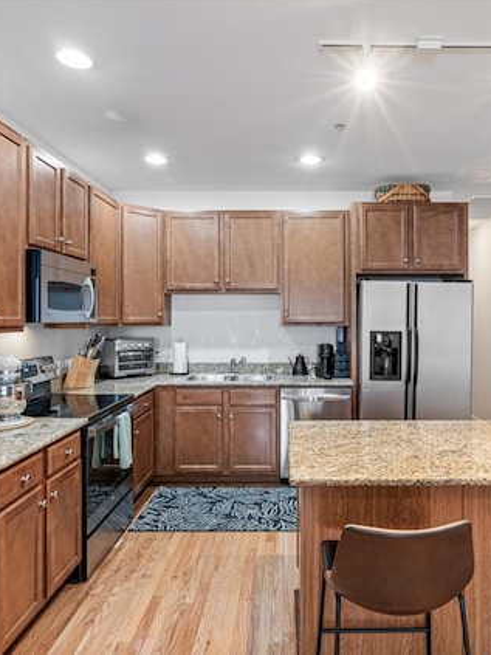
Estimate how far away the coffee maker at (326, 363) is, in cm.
432.0
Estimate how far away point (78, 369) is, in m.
3.764
